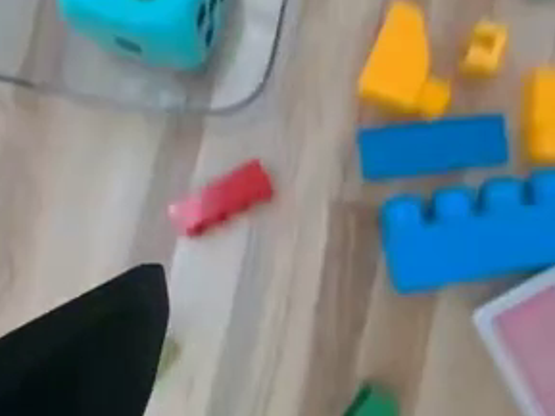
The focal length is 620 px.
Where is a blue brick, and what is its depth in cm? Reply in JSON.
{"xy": [513, 229], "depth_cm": 38.8}
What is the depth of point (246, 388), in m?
0.402
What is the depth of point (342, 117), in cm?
42.0
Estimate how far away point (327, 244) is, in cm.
41.2
